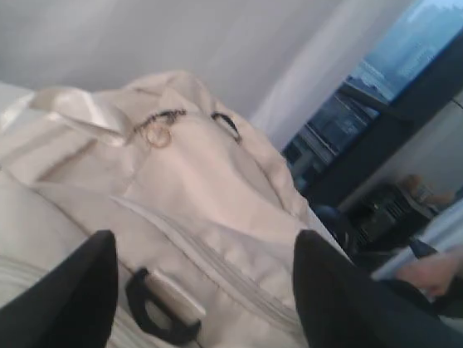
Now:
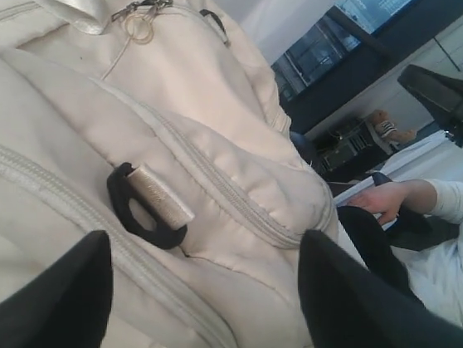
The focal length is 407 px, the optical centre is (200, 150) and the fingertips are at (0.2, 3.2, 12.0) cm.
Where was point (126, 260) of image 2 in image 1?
out of view
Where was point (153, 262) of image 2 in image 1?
out of view
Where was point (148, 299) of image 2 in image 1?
out of view
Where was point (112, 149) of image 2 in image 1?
[130, 256]
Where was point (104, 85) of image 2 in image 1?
[124, 201]
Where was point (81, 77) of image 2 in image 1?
[104, 197]
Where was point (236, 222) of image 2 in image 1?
[250, 312]
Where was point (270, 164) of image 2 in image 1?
[283, 251]
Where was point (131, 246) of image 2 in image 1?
[147, 346]
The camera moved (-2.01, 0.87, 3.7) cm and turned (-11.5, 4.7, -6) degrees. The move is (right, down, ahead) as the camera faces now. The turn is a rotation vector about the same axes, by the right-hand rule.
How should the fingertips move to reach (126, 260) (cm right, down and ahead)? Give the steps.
Same point in image 1: out of view, so can't triangulate
Estimated depth ≈ 16.4 cm
Right of the camera = (x - centre x) * depth / focal length = (126 - 200) * 16.4 / 407 = -3.0 cm
Down from the camera = (y - centre y) * depth / focal length = (260 - 150) * 16.4 / 407 = 4.4 cm
From the fingertips = (right, down, depth) - fingertips = (-3.0, 4.4, 16.4) - (0.2, 3.2, 12.0) = (-3.2, 1.2, 4.4) cm
Between the fingers? no
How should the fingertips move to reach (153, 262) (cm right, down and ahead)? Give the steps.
Same point in image 1: out of view, so can't triangulate
Estimated depth ≈ 17.2 cm
Right of the camera = (x - centre x) * depth / focal length = (153 - 200) * 17.2 / 407 = -2.0 cm
Down from the camera = (y - centre y) * depth / focal length = (262 - 150) * 17.2 / 407 = 4.7 cm
From the fingertips = (right, down, depth) - fingertips = (-2.0, 4.7, 17.2) - (0.2, 3.2, 12.0) = (-2.2, 1.5, 5.2) cm
Between the fingers? no
